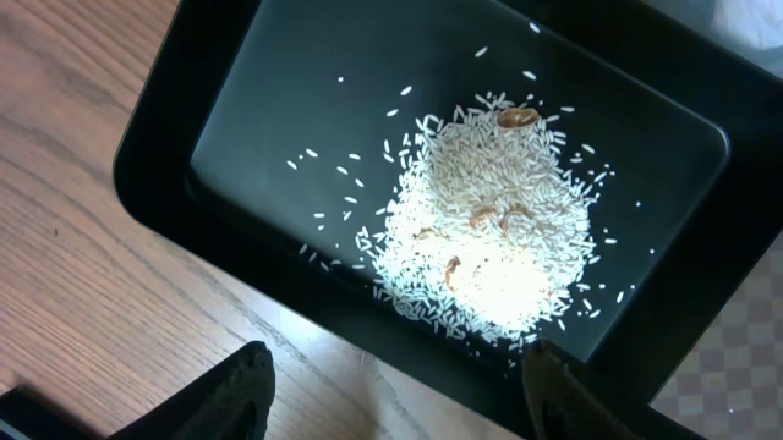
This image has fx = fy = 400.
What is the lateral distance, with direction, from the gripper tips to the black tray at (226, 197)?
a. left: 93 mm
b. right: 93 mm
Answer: a
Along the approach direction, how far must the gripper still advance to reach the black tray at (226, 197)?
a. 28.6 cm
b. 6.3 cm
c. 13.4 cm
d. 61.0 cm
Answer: c
